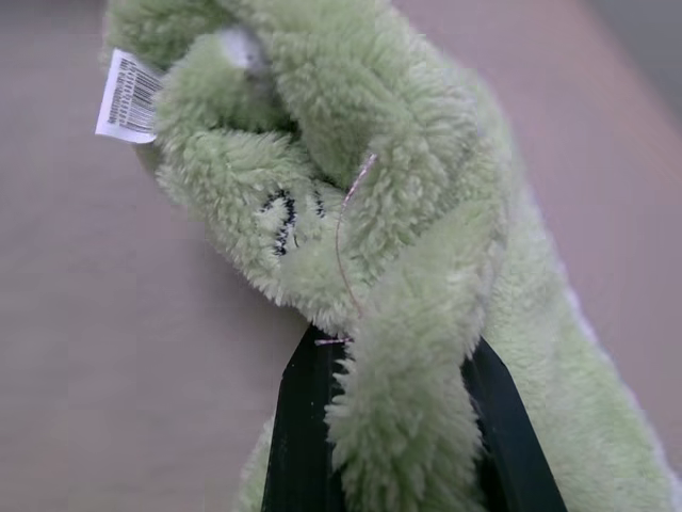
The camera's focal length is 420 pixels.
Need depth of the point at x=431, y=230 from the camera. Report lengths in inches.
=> I'd say 2.7in.
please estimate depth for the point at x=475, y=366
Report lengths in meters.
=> Maybe 0.065m.
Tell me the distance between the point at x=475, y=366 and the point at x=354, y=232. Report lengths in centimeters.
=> I'd say 2.9cm.
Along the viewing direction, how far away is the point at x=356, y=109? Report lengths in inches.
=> It's about 2.7in away.
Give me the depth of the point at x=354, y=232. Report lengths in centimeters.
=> That's 7.3cm.
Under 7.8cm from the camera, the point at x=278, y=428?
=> Yes
